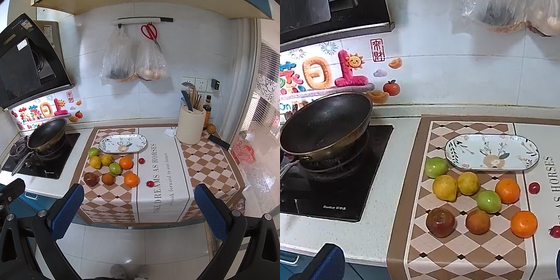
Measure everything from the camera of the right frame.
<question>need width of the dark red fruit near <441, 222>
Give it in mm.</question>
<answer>About 65mm</answer>
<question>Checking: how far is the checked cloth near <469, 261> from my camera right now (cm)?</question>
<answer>About 53cm</answer>
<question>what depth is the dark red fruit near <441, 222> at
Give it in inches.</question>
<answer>About 22in</answer>
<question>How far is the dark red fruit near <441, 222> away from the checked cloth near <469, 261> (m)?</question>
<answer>About 0.11m</answer>
